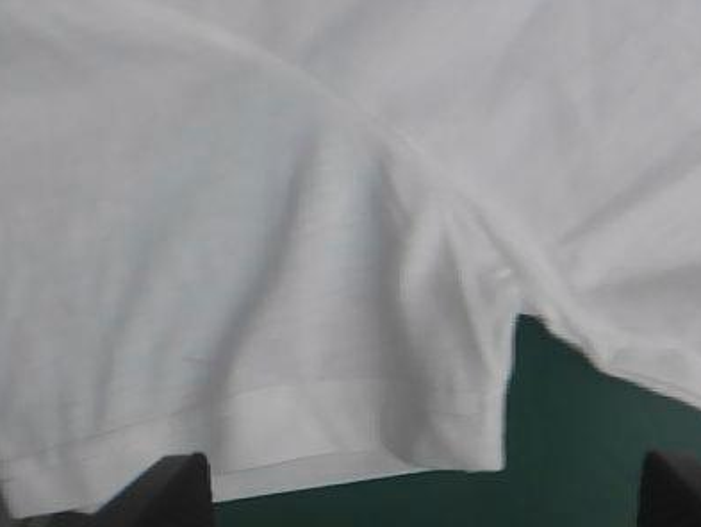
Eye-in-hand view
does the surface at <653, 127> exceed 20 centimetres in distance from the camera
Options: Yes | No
Yes
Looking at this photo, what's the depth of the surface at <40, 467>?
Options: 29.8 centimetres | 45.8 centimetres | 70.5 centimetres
29.8 centimetres
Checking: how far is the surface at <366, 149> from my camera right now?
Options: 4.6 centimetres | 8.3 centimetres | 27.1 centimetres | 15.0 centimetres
27.1 centimetres
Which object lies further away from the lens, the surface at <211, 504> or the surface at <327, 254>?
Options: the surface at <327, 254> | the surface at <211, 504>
the surface at <327, 254>
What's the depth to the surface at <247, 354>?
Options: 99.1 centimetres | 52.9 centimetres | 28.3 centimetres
28.3 centimetres
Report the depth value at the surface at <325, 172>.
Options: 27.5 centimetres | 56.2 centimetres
27.5 centimetres
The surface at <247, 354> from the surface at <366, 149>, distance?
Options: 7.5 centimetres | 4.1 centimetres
7.5 centimetres
